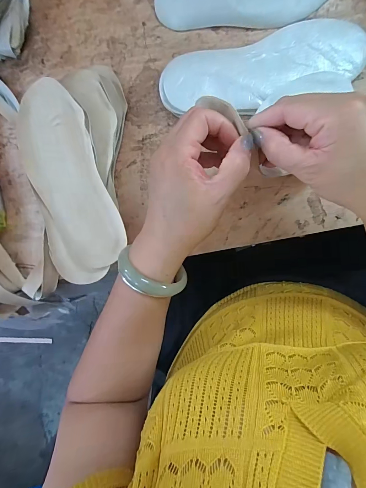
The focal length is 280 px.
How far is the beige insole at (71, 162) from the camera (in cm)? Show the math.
Opposite edges: (80, 69), (80, 284)
Actual span ≈ 26.5 cm
Apparent span = 284 - 69 = 215 px
Depth = focal length * actual span / apparent span = 280 * 26.5 / 215 = 34.5 cm
